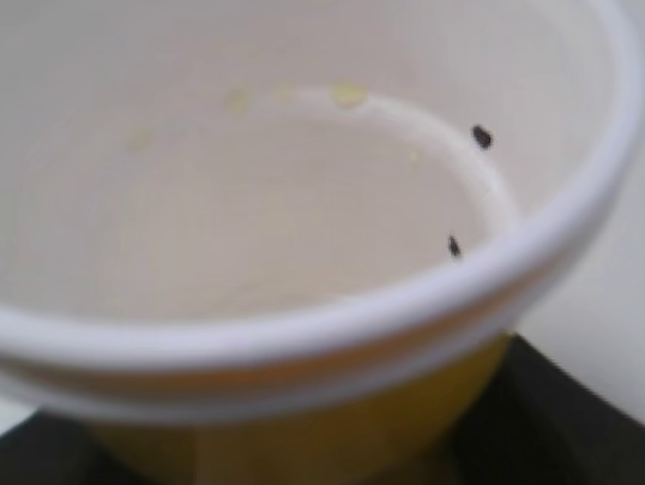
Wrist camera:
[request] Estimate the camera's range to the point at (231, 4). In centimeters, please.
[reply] 7.8 cm.
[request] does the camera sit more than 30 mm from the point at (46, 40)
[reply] Yes.
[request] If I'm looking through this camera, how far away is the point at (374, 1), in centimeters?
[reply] 7.7 cm.
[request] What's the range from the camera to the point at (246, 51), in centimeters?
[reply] 8.2 cm.
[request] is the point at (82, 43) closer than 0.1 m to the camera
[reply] Yes.
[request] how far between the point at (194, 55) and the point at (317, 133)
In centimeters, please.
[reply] 2.1 cm.
